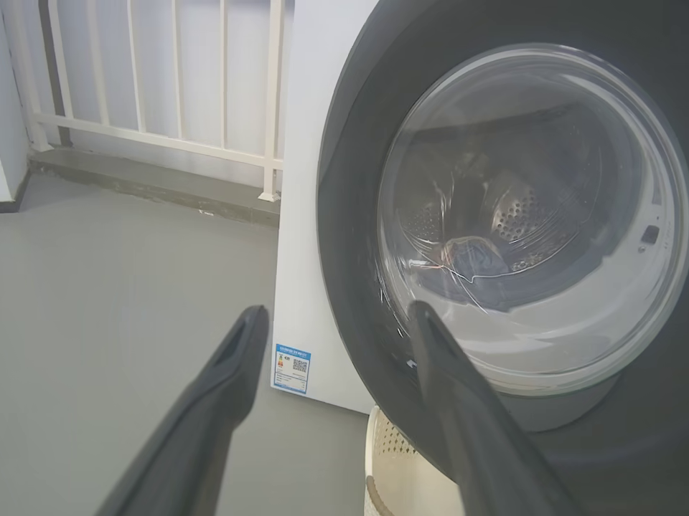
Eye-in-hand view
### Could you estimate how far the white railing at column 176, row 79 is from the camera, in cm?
about 111.6 cm

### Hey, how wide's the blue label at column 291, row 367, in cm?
about 6.6 cm

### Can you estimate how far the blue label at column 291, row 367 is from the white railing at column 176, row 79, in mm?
about 1008 mm

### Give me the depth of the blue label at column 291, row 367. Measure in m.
about 0.629 m

